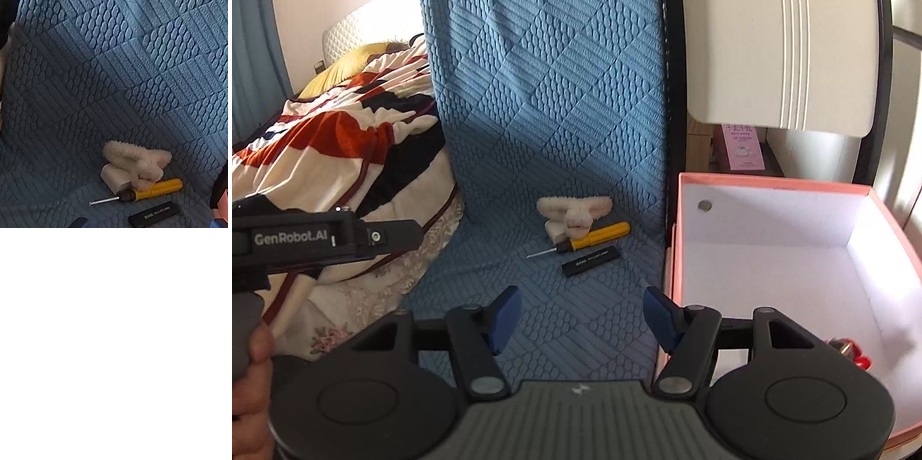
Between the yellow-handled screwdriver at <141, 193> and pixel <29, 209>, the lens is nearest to pixel <29, 209>.
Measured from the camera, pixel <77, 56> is 426 mm away.
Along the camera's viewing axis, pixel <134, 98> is 452 mm out.
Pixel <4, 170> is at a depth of 431 mm.
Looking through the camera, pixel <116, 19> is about 402 mm away.
